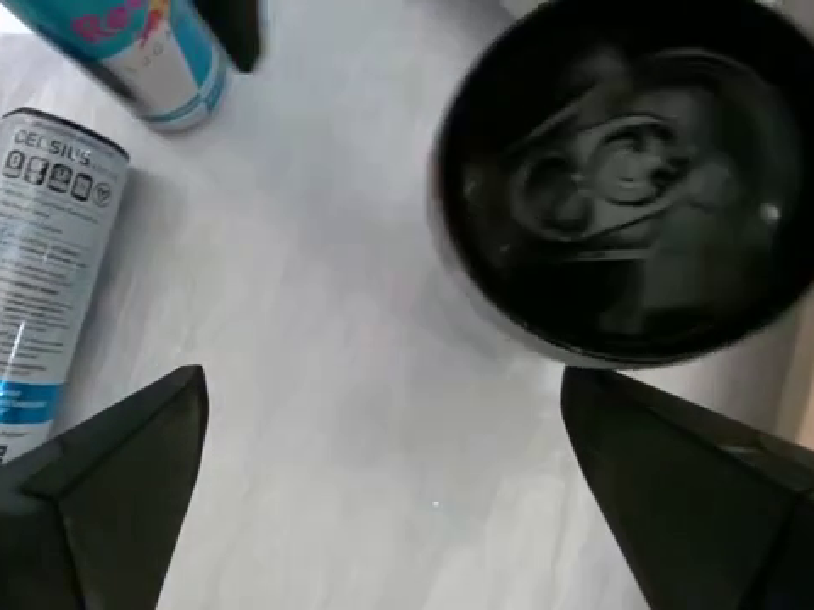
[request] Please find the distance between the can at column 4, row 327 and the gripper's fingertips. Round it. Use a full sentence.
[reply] The gap between the jaw tips and the can at column 4, row 327 is about 17 cm.
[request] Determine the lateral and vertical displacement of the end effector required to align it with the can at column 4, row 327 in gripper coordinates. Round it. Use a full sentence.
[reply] In the gripper frame, pointing the fingers straight at the can at column 4, row 327 calls for a shift of 14 cm left and 3 cm down.
